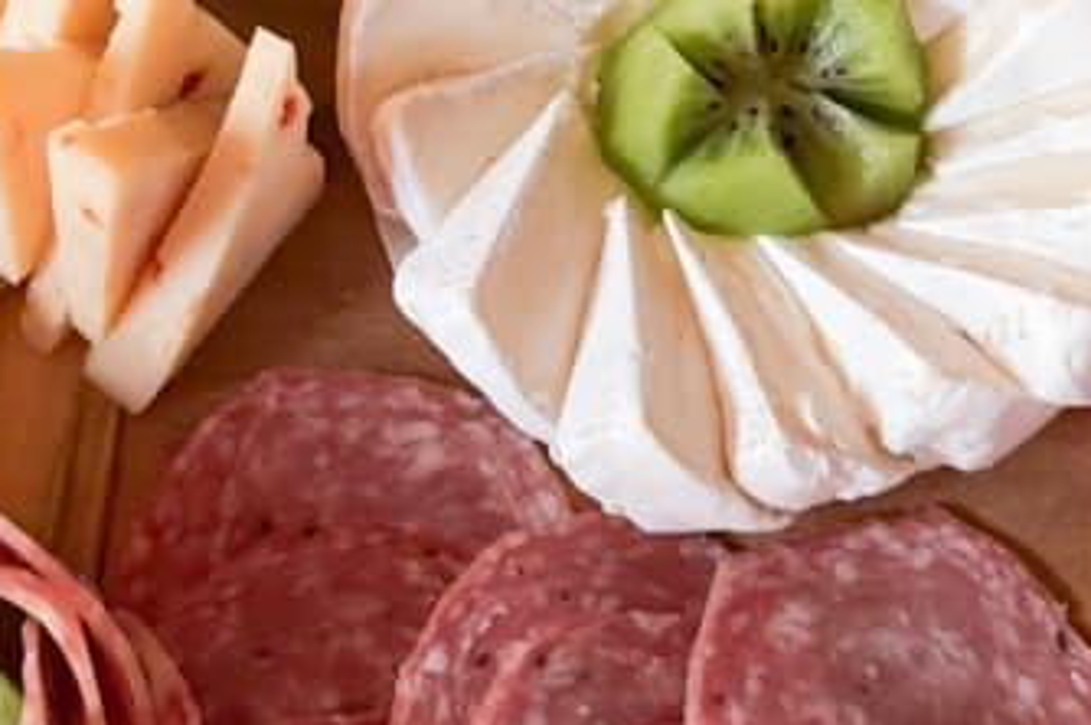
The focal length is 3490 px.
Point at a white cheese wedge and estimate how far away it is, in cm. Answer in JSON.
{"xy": [217, 226], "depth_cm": 51.3}
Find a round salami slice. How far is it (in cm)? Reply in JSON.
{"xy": [890, 664], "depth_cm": 51.0}
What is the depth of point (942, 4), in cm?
53.1
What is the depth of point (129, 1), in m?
0.502
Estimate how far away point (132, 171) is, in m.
0.496
